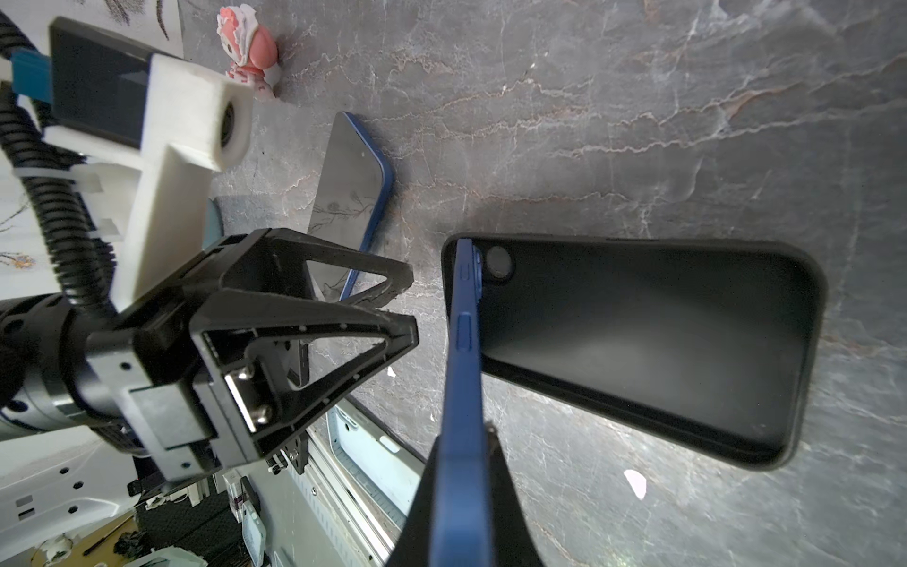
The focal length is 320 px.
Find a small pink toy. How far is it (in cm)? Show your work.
Position in the image: (247, 40)
Edge pixels: (230, 56), (276, 46)
Apparent size = sqrt((276 - 230)^2 + (56 - 46)^2) = 47 px
True size: about 3.7 cm
Distance = focal length * true size / apparent size = 320 * 3.7 / 47 = 25.2 cm
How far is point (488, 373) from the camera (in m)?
0.18
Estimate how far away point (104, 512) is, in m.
0.30
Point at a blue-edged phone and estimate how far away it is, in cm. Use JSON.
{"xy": [357, 174], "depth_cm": 22.2}
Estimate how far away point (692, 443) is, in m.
0.12
